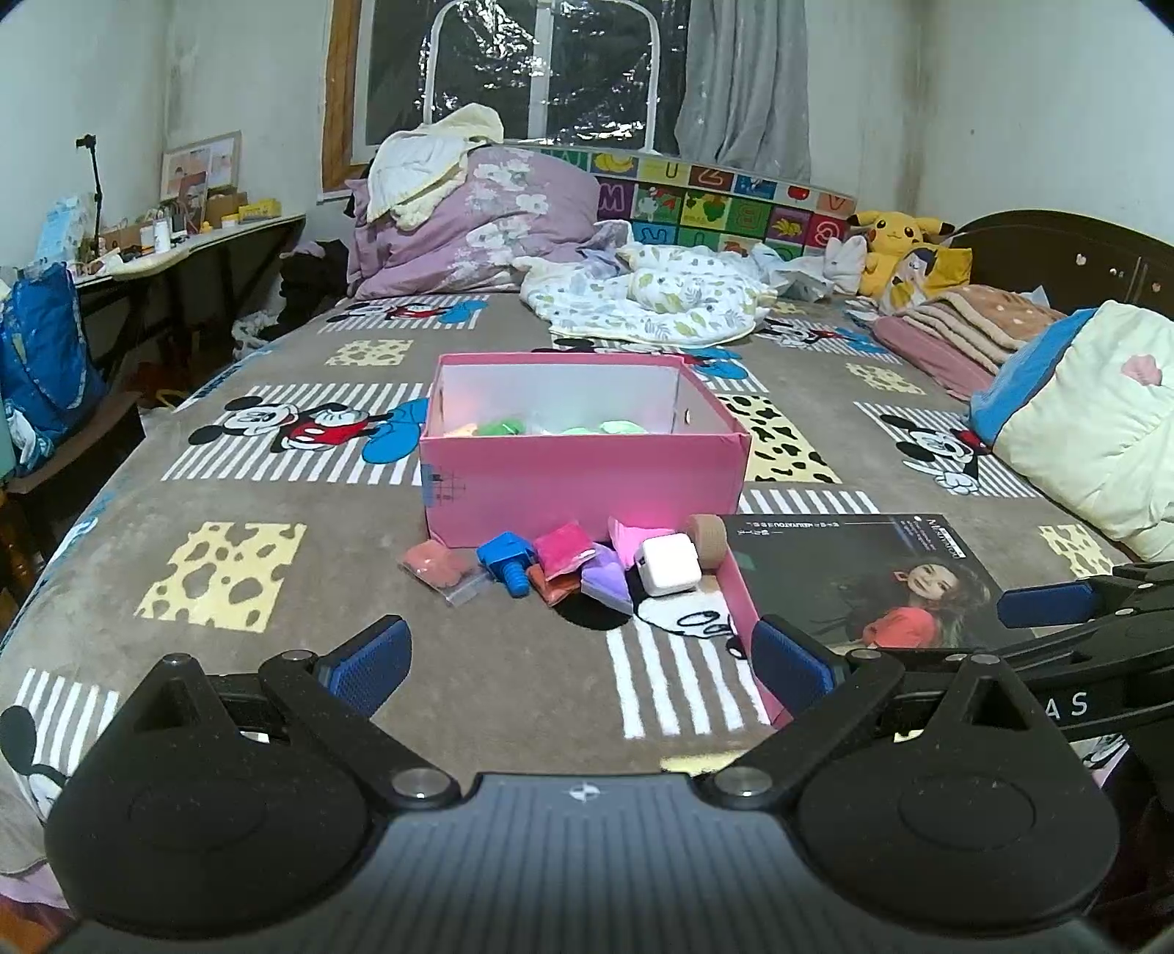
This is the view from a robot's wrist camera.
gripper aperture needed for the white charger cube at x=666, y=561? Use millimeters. About 50 millimeters
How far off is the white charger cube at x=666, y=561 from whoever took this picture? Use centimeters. About 43.3 centimeters
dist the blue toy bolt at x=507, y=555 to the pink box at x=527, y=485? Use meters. About 0.061 meters
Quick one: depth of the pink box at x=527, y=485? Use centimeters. About 44.7 centimeters
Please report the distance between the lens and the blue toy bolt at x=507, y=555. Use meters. About 0.422 meters
